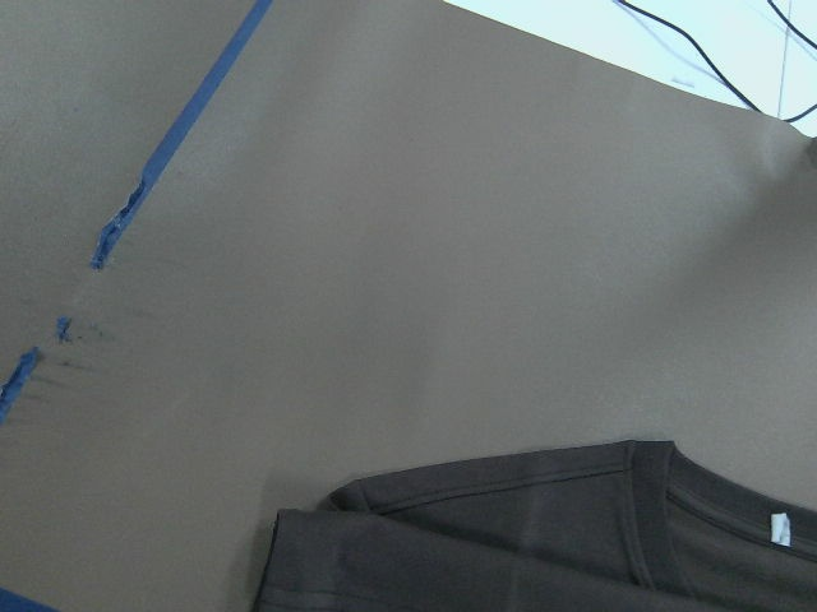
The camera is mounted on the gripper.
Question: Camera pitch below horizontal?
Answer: 66°

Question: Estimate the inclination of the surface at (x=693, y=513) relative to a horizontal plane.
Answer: 2°

